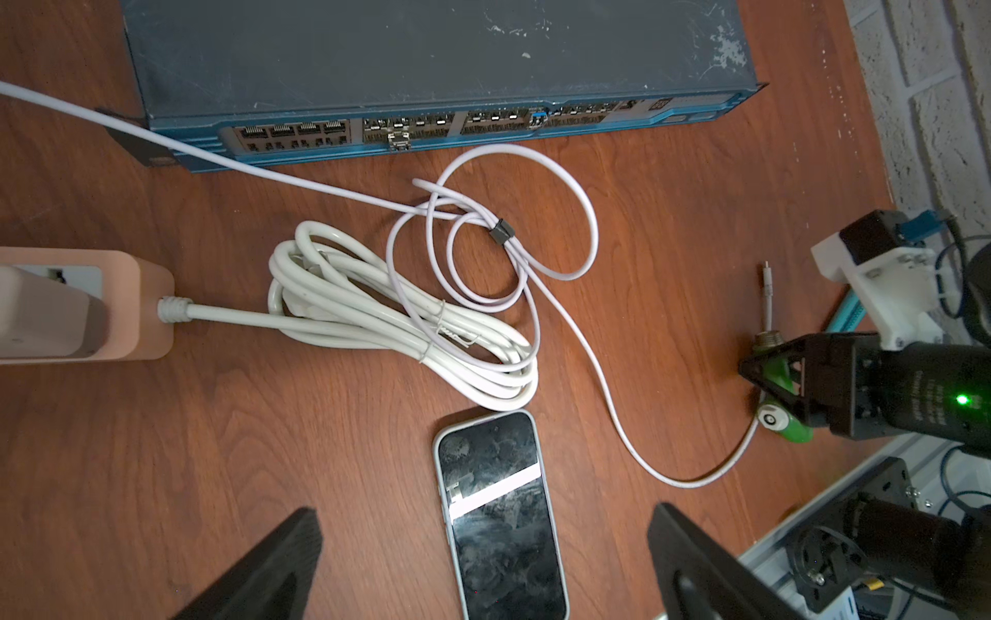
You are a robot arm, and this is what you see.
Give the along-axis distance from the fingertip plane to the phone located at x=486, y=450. 112 mm
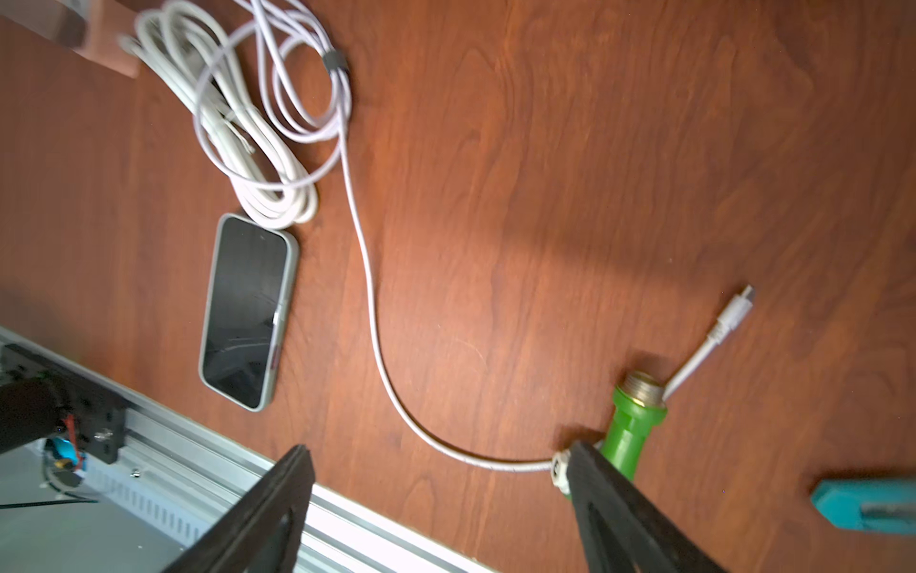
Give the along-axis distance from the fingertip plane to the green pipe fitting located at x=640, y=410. 73 mm
